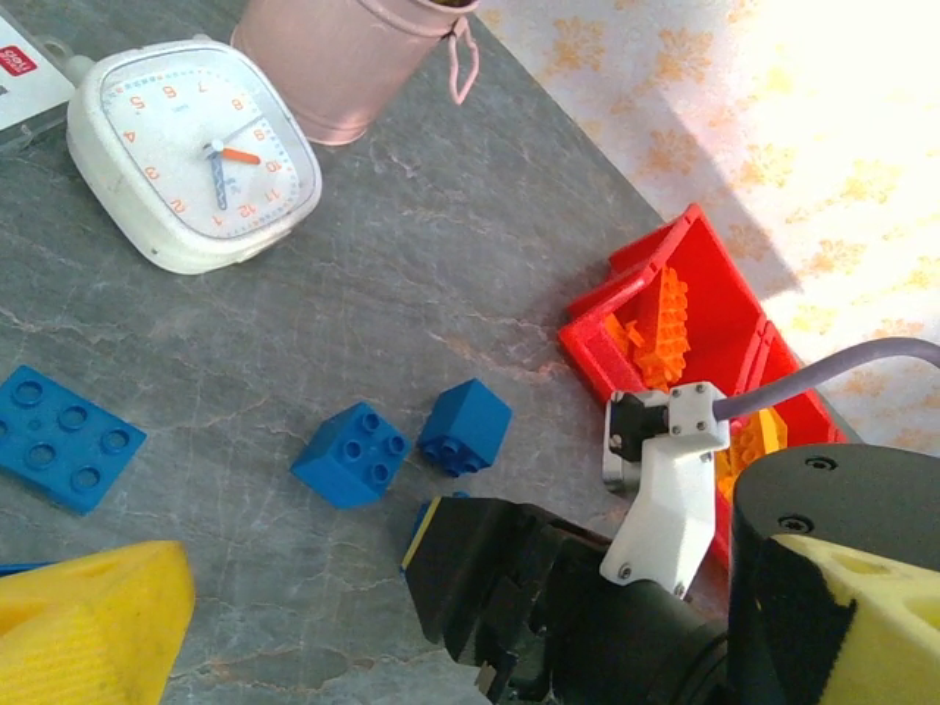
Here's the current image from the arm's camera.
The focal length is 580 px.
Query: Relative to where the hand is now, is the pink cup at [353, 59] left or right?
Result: left
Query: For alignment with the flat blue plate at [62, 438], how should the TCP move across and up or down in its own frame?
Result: left 14.3 centimetres, down 4.2 centimetres
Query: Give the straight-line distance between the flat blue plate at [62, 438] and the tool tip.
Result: about 17.7 centimetres
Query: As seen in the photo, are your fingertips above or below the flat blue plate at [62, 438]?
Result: below
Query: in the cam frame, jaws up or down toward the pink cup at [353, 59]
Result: up
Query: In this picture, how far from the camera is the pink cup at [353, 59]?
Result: about 29.2 centimetres
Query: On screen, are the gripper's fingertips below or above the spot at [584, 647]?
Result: above
